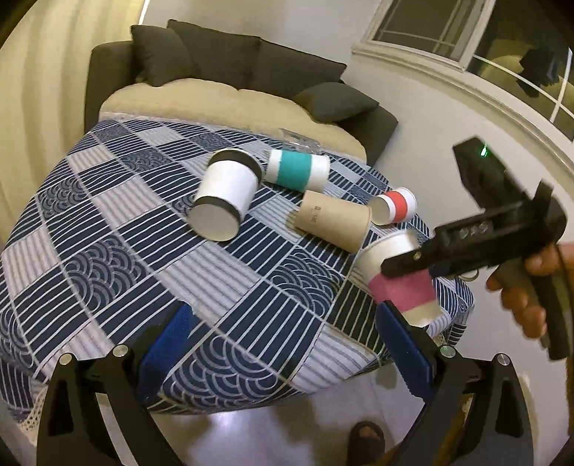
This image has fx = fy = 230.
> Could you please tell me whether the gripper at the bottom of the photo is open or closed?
It is open.
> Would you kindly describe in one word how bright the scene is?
Bright
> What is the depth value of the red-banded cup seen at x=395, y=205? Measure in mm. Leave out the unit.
378
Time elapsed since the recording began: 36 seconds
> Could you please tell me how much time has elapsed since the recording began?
36 seconds
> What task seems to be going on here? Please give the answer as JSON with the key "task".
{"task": "handling cups on a patterned tabletop"}
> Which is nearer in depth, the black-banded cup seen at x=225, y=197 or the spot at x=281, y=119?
black-banded cup seen at x=225, y=197
